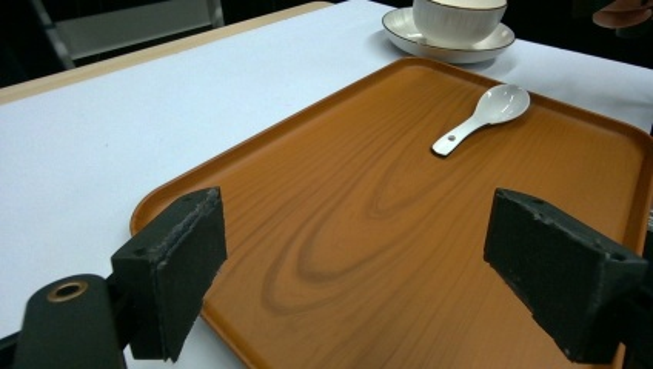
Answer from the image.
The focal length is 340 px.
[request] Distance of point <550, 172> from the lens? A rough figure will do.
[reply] 28 centimeters.
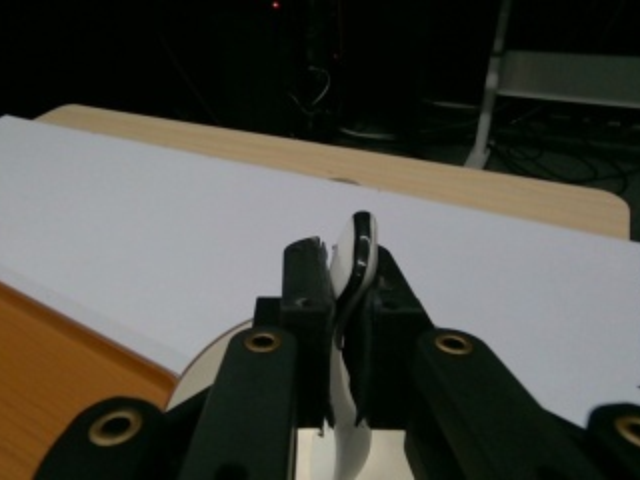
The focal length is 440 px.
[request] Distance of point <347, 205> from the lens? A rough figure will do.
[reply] 39 centimeters.
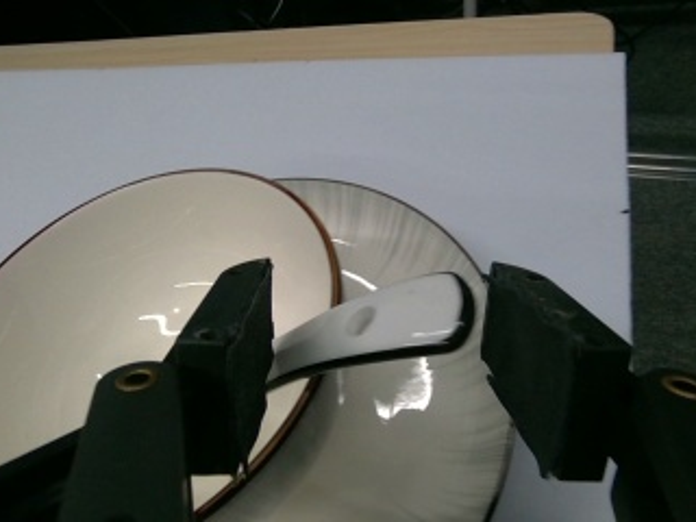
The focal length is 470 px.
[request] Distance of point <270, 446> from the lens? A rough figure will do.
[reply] 8 centimeters.
